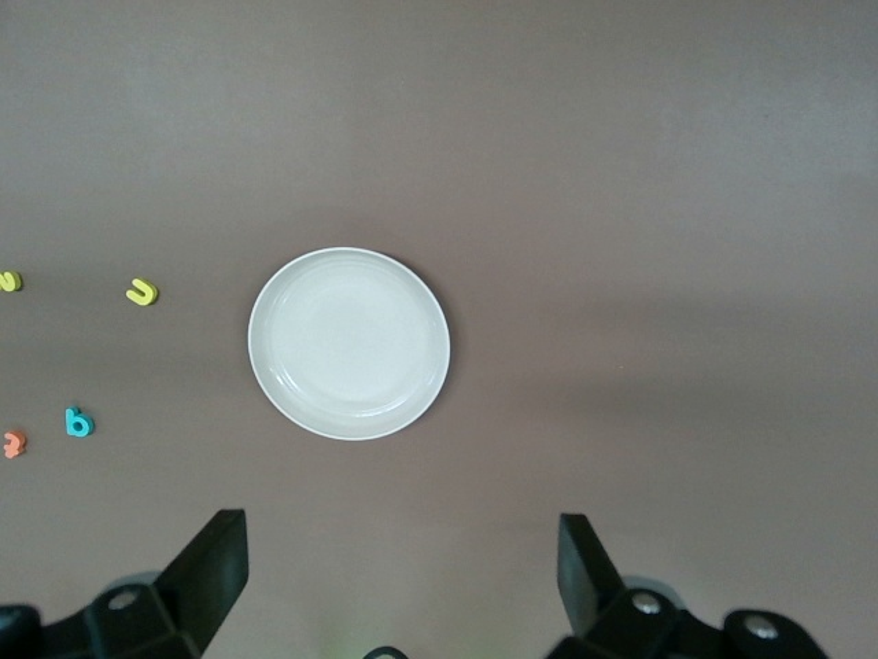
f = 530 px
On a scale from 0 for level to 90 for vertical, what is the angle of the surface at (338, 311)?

1 degree

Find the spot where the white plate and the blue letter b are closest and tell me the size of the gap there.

20.3 cm

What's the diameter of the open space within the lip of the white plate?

18.2 cm

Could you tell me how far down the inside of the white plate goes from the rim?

1.8 cm

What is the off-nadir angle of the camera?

15 degrees

